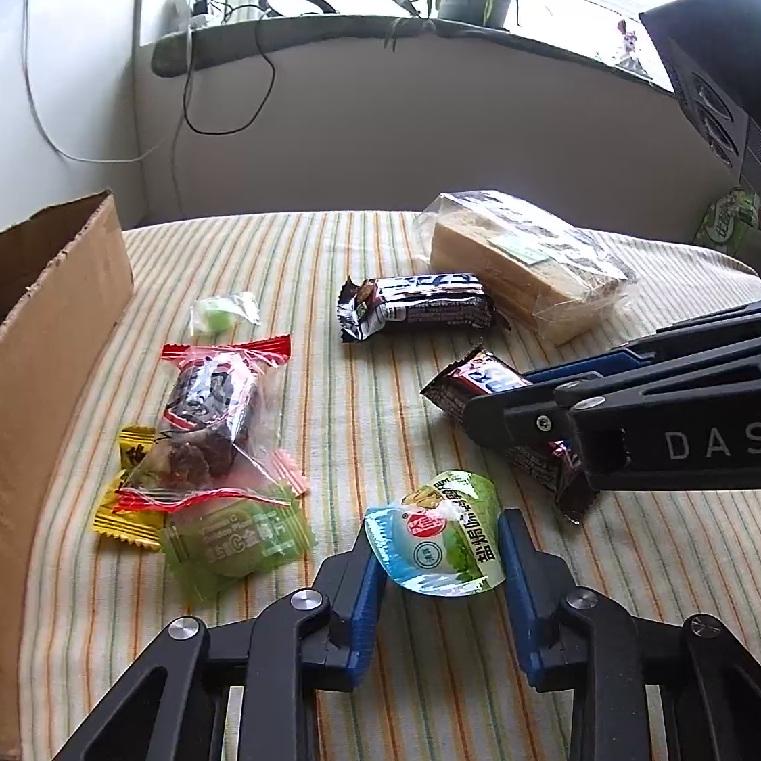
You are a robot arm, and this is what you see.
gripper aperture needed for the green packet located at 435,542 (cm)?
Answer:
Roughly 3.3 cm.
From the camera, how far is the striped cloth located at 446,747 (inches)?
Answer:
Roughly 3.4 in.
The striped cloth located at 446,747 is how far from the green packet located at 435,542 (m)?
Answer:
Roughly 0.060 m.
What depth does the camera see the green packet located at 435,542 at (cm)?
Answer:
Roughly 10.0 cm.
